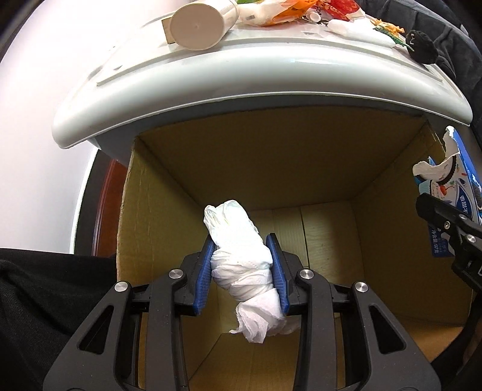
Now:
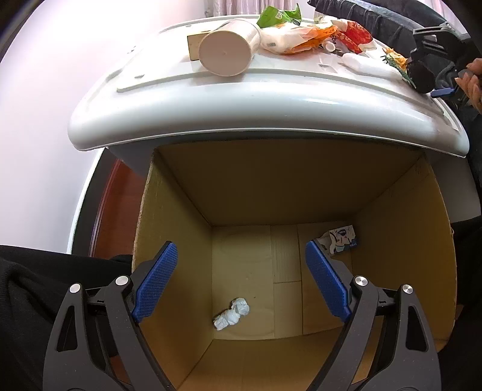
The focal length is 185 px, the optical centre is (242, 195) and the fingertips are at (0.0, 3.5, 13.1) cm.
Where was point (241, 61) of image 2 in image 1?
[215, 32]
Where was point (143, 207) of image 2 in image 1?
[125, 197]
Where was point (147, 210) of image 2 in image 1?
[131, 200]
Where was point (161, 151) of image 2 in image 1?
[143, 138]
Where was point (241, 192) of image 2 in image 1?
[234, 175]
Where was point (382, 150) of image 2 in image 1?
[382, 117]
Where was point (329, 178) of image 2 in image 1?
[328, 153]
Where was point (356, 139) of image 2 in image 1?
[351, 105]
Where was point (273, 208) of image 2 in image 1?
[272, 191]
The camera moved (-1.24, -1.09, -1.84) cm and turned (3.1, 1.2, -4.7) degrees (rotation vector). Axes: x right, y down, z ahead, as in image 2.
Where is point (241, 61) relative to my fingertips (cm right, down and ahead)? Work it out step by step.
Same point in image 1: (215, 32)
Lens distortion: too large to triangulate
Estimated depth: about 12.5 cm
Right of the camera: about -0.1 cm
Down from the camera: about -11.2 cm
From the fingertips = (right, down, depth) - fingertips = (-0.1, -11.2, 12.5) - (0.0, 3.5, 13.1) = (-0.1, -14.7, -0.6) cm
Between the fingers? no
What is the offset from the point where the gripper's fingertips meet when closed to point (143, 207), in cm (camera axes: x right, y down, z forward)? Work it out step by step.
Same point in image 1: (125, 197)
Lens distortion: too large to triangulate
Estimated depth: about 14.6 cm
Right of the camera: about -8.7 cm
Down from the camera: about 1.1 cm
From the fingertips = (right, down, depth) - fingertips = (-8.7, 1.1, 14.6) - (0.0, 3.5, 13.1) = (-8.7, -2.4, 1.5) cm
Between the fingers? no
